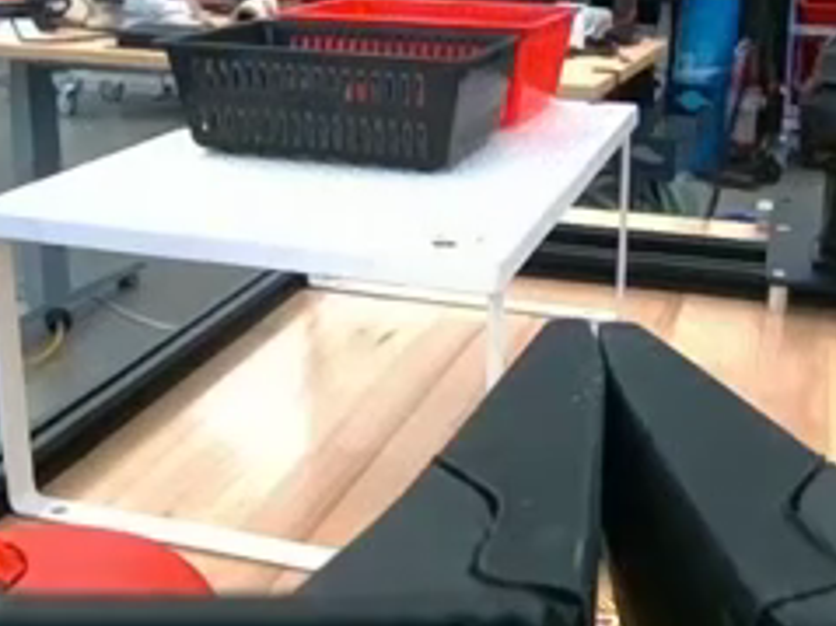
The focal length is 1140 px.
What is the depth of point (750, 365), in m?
0.649
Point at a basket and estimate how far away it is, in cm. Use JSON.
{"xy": [365, 92], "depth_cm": 50.7}
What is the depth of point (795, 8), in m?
3.691
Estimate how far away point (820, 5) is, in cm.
370.4
